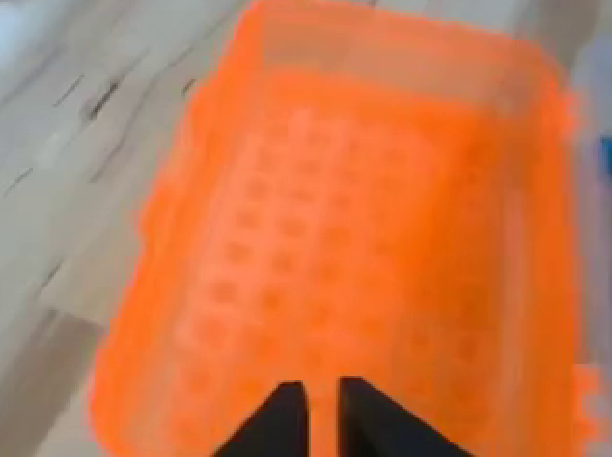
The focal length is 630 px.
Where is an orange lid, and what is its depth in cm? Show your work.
Location: (361, 255)
Endpoints: (141, 222), (580, 311)
Apparent size = √((580 - 141)² + (311 - 222)²) = 448 px
Real size ≈ 17.4 cm
Distance = focal length × real size / apparent size = 630 × 17.4 / 448 = 24.5 cm
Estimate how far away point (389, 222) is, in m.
0.25
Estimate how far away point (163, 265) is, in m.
0.25
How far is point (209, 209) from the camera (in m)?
0.26
